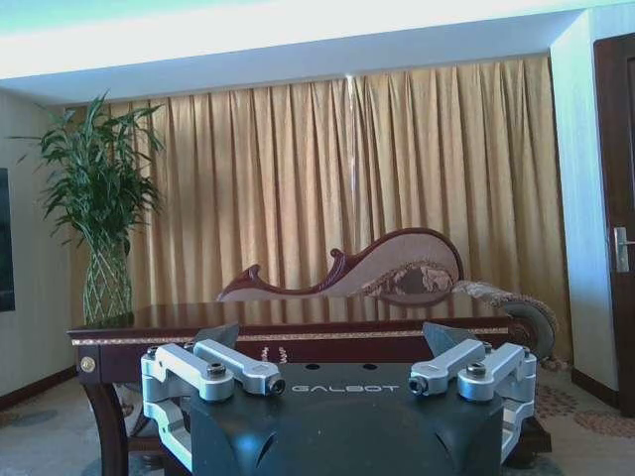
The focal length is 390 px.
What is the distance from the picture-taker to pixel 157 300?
325.8cm

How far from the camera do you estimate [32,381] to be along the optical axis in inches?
115.93

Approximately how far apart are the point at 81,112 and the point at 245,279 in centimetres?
211.3

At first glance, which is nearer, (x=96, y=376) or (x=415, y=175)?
(x=96, y=376)

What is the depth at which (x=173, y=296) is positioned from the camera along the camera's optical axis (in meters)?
3.280

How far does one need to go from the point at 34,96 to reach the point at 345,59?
2389 mm

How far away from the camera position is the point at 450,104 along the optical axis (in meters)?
3.074

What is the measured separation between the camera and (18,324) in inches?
112.64

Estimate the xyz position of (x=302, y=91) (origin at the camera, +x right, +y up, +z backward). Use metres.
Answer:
(-0.088, 1.234, -3.200)

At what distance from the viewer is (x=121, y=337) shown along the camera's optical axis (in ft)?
3.470

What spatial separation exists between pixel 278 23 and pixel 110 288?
2.045 metres

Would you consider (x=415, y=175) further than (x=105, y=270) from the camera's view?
Yes

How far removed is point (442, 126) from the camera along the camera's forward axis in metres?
3.087

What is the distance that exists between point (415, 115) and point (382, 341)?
2.573 metres

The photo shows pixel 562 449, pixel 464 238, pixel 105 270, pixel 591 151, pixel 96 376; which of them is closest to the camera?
pixel 96 376

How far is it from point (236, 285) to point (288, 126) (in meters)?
1.397

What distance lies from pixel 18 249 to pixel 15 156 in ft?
2.314

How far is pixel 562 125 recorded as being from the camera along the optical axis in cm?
253.0

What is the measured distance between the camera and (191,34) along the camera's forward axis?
2446mm

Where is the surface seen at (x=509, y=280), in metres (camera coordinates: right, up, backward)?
(1.511, -0.301, -2.970)

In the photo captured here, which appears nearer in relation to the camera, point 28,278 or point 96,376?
point 96,376

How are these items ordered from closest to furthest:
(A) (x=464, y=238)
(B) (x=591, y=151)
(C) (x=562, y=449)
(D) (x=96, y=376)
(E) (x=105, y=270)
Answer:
(D) (x=96, y=376) → (C) (x=562, y=449) → (B) (x=591, y=151) → (E) (x=105, y=270) → (A) (x=464, y=238)

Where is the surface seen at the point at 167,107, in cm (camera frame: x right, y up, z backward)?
(-125.2, 115.0, -332.7)
